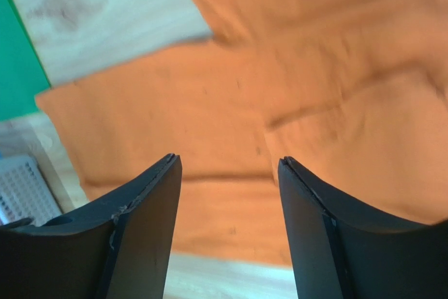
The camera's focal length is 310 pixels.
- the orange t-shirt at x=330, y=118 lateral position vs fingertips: Right by 9.6 centimetres.
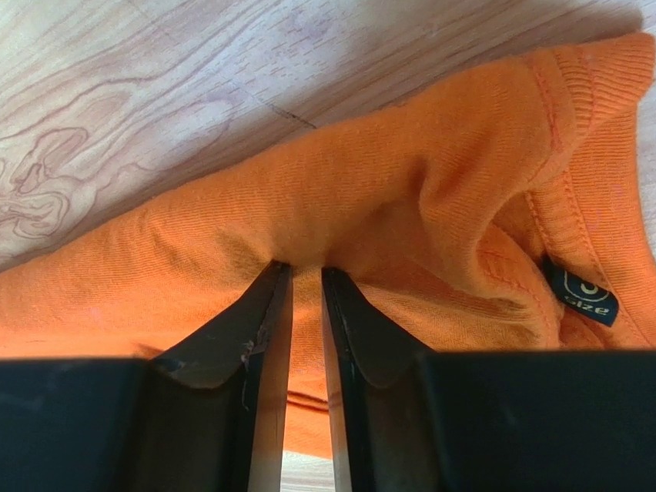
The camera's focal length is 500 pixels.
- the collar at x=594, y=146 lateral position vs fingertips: Right by 6.2 centimetres.
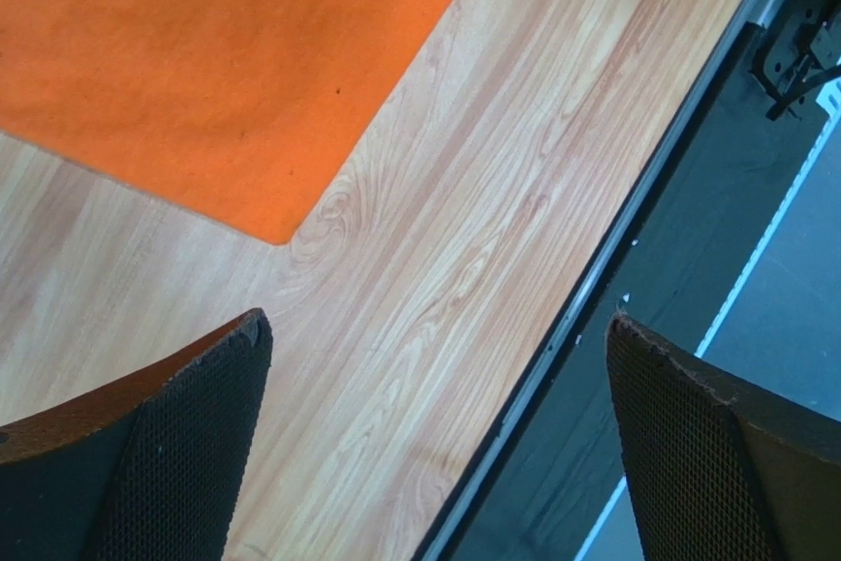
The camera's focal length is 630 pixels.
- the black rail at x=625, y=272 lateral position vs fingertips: Right by 12.0 centimetres.
